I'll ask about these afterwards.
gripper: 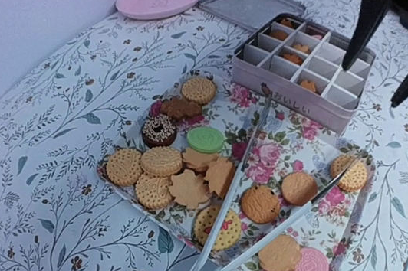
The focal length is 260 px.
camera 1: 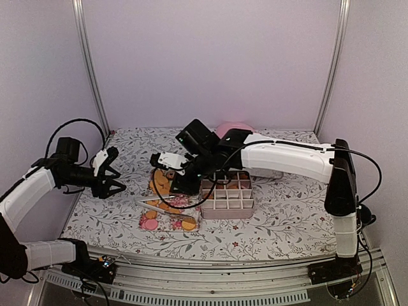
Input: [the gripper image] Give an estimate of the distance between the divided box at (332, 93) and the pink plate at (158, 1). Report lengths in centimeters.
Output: 45.2 centimeters.
